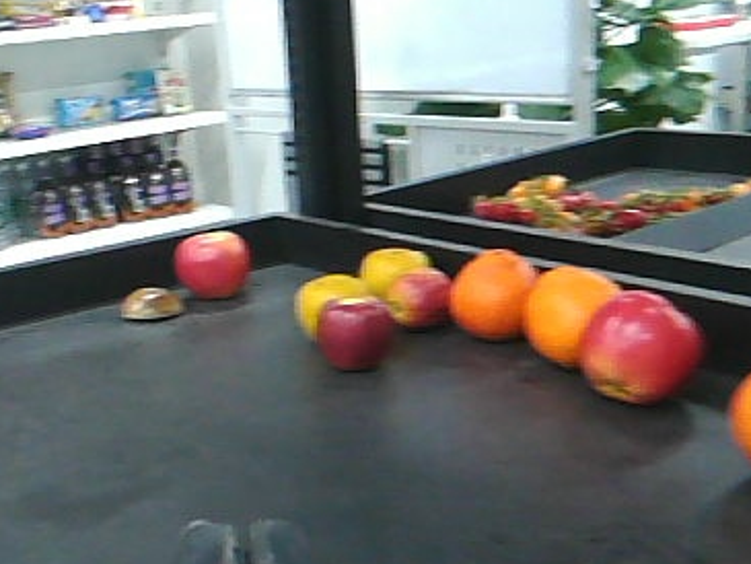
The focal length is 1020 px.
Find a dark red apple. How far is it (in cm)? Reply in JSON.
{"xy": [210, 262], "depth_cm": 128.3}
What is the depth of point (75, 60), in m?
3.219
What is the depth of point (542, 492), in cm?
75.2
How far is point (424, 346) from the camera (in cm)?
108.3
